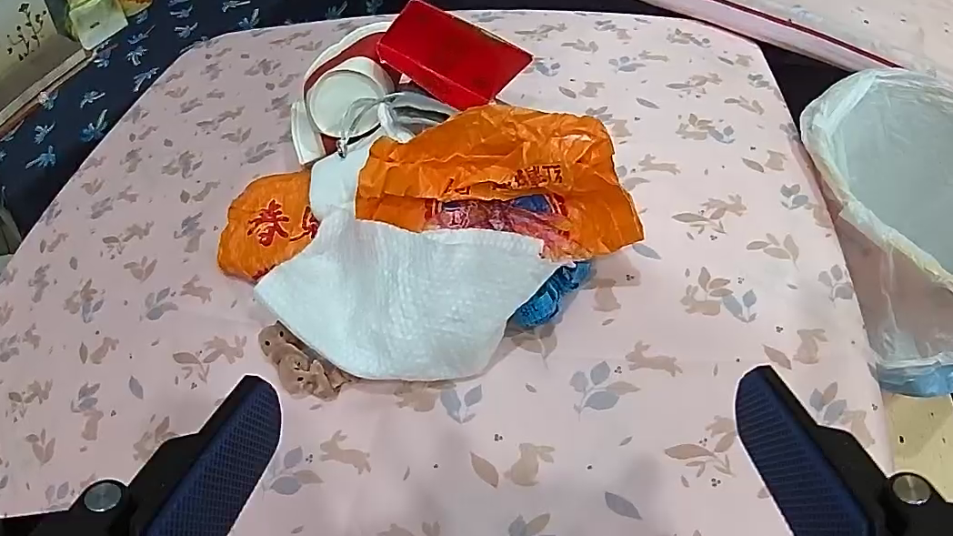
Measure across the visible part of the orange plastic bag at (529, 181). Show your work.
True size ≈ 13.7 cm
Endpoints: (368, 159), (630, 195)
Apparent size = √((630 − 368)² + (195 − 159)²) = 264 px
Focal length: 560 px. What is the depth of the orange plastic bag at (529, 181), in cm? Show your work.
Depth = focal length × true size ÷ apparent size = 560 × 13.7 ÷ 264 = 29.1 cm
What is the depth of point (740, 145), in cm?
39.2
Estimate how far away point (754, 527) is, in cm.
21.0
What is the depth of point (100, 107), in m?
0.57
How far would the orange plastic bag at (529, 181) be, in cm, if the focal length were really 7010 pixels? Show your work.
Depth = focal length × true size ÷ apparent size = 7010 × 13.7 ÷ 264 = 363.8 cm
